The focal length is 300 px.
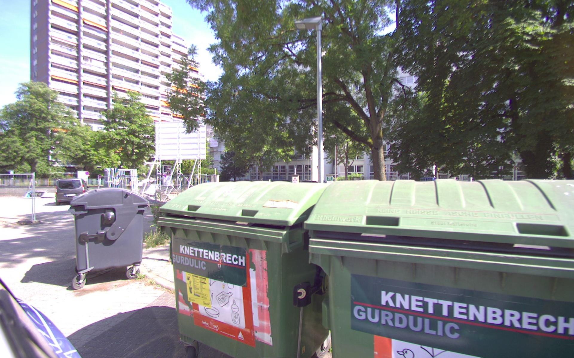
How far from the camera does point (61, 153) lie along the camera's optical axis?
33.8 m

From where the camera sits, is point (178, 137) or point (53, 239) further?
point (178, 137)

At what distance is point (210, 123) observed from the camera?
10411 millimetres

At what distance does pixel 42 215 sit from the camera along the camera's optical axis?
50.1 feet

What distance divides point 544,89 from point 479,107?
7.63ft

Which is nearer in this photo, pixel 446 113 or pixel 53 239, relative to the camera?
pixel 53 239

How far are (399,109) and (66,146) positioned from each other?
37.2 metres

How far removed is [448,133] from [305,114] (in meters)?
7.15

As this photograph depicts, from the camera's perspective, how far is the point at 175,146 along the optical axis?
27786 millimetres

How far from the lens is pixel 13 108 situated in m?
31.9

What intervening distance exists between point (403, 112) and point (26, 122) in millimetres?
38633

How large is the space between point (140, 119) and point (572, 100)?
34232mm

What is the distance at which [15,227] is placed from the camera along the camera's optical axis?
11.0 meters

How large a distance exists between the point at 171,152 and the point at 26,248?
21.5 m

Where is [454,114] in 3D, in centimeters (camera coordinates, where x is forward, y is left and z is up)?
(1516, -873, 317)

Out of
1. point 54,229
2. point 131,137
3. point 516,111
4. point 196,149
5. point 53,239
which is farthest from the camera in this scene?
point 131,137

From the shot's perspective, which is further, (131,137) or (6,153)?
(6,153)

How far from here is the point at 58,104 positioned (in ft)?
120

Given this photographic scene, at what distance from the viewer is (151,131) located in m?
32.3

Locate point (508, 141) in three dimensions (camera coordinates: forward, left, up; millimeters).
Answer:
(12962, -9837, 1537)

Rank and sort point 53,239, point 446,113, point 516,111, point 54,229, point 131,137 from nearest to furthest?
point 53,239
point 54,229
point 516,111
point 446,113
point 131,137

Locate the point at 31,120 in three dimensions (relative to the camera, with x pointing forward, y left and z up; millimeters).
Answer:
(34192, 28740, 6393)

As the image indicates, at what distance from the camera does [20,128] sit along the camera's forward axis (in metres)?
33.5
